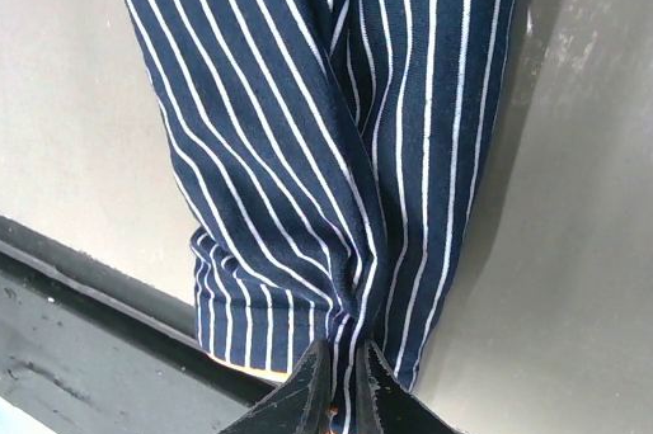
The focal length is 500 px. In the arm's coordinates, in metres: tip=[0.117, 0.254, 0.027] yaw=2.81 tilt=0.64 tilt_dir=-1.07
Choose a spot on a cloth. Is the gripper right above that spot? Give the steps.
Cloth: at (328, 100)
Going straight down, the gripper lands at: (373, 321)
Offset right in the picture ≈ -0.001 m
Offset up in the picture ≈ 0.071 m
Picture right, in the arm's axes = (cos(yaw), sin(yaw)) = (cos(2.81), sin(2.81)) = (-0.946, 0.326)
Picture up, in the arm's axes = (-sin(yaw), cos(yaw)) = (-0.326, -0.946)
Move = offset right × picture right + offset up × picture up = -0.001 × (-0.946, 0.326) + 0.071 × (-0.326, -0.946) = (-0.022, -0.067) m
Goal = tip + move = (0.117, 0.254) + (-0.022, -0.067) = (0.095, 0.187) m
Distance to move = √((-0.022)² + (-0.067)²) = 0.071 m
Lined up (within 0.02 m)? 0.071 ≥ 0.02, so no
